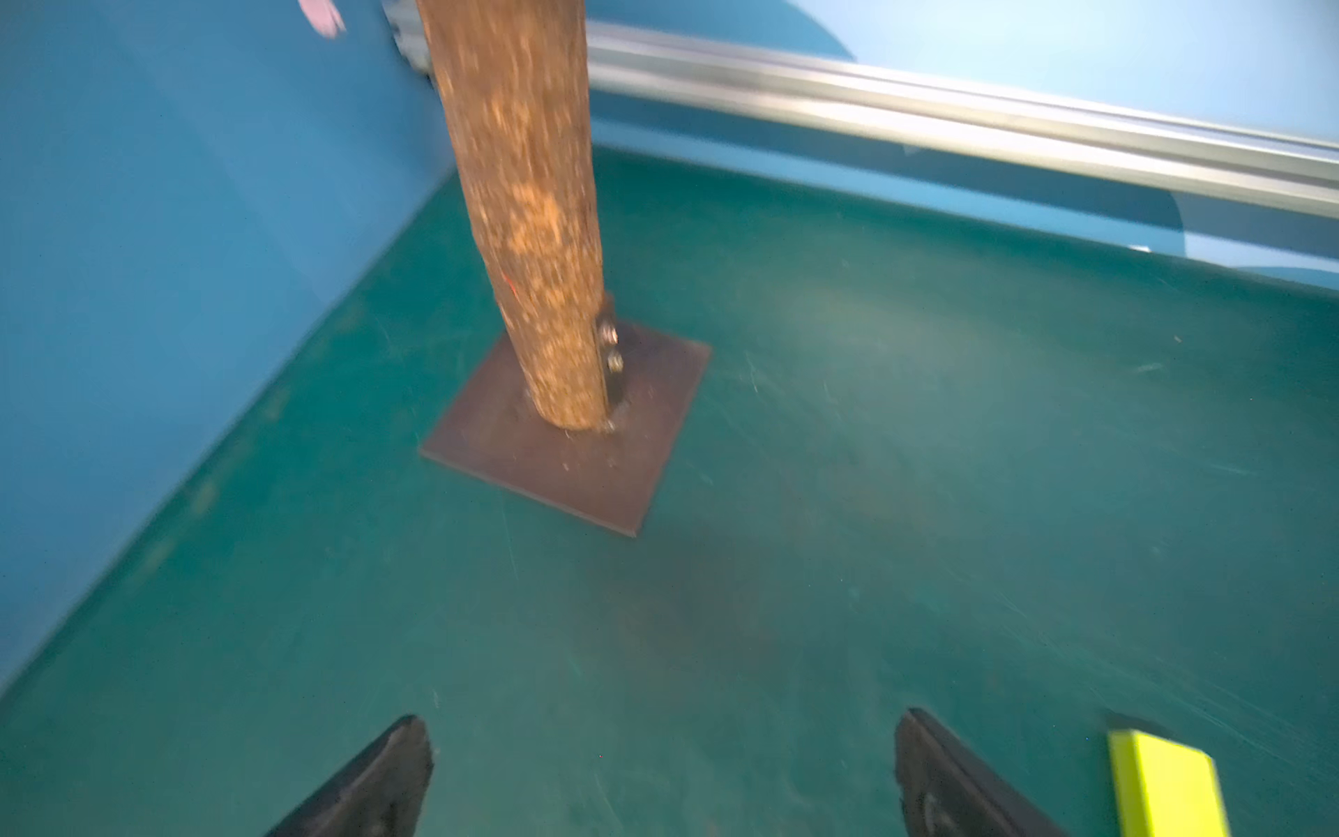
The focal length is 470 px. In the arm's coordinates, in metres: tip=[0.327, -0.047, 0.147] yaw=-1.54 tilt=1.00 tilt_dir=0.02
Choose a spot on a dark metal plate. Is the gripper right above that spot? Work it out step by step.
Dark metal plate: at (593, 475)
Where the gripper would land: (655, 726)
Offset right in the picture ≈ -0.036 m
Offset up in the picture ≈ 0.118 m
Picture right, in the arm's axes = (cos(yaw), sin(yaw)) = (cos(-1.54), sin(-1.54)) = (0.031, -1.000)
Picture up, in the arm's axes = (-sin(yaw), cos(yaw)) = (1.000, 0.031)
Move = offset right * picture right + offset up * picture up = -0.036 * (0.031, -1.000) + 0.118 * (1.000, 0.031) = (0.117, 0.040) m
Goal = tip + move = (0.327, -0.047) + (0.117, 0.040) = (0.444, -0.007) m
Length of the move = sqrt(0.117^2 + 0.040^2) = 0.124 m
Lined up (within 0.02 m)? 0.124 >= 0.02, so no
